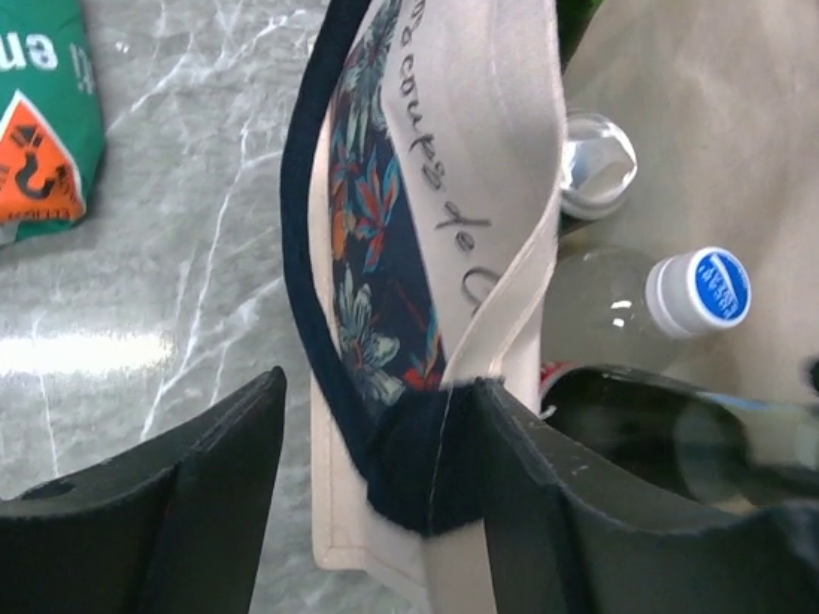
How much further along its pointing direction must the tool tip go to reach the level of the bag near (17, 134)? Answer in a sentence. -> Projected onto the approach axis, the distance from the fingertips to the bag near (17, 134) comes to 159 mm.
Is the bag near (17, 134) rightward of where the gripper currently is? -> no
